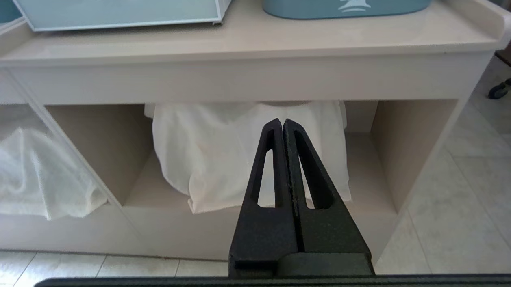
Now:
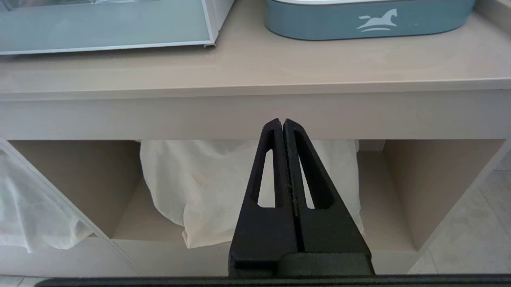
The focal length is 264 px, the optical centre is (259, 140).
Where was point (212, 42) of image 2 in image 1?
[220, 20]
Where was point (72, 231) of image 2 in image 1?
[87, 200]
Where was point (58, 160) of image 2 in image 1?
[81, 129]
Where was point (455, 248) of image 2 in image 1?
[437, 224]
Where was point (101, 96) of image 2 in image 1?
[129, 62]
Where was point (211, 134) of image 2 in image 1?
[218, 97]
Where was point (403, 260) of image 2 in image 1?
[386, 223]
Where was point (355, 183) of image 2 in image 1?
[343, 153]
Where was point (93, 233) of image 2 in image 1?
[107, 200]
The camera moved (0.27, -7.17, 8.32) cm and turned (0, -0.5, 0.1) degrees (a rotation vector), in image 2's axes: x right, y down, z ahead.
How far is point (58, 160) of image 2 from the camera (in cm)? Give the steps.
In image 1: (81, 129)
Lens distortion: small
Corrected for the turn = (81, 129) rotated by (0, 0.5, -0.1) degrees = (84, 129)
Parallax in y = 129 - 160 = -31 px
Pixels from centre = 129 - 140 = -11 px
Depth = (focal length × move down - pixels from centre × move ahead) / parallax = (264 × (-7.17) - (-11) × 8.32) / (-31) = (-1892.88 - (-91.52)) / (-31) = -1801.36 / (-31) = 58.1 cm
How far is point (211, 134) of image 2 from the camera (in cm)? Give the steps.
In image 1: (218, 97)
Lens distortion: small
Corrected for the turn = (218, 97) rotated by (0, 0.5, -0.1) degrees = (220, 97)
Parallax in y = 97 - 134 = -37 px
Pixels from centre = 97 - 140 = -43 px
Depth = (focal length × move down - pixels from centre × move ahead) / parallax = (264 × (-7.17) - (-43) × 8.32) / (-37) = (-1892.88 - (-357.76)) / (-37) = -1535.12 / (-37) = 41.5 cm
